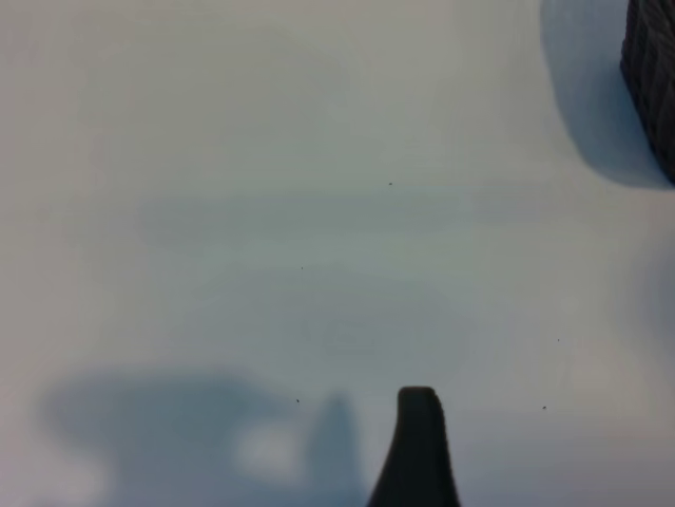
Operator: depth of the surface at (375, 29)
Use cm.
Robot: Approximately 38.4 centimeters
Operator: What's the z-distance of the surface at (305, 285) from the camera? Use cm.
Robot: Approximately 28.8 centimeters
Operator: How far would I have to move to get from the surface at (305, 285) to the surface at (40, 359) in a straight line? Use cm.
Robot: Approximately 13.3 centimeters
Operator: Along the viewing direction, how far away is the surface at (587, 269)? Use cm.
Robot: Approximately 29.9 centimeters
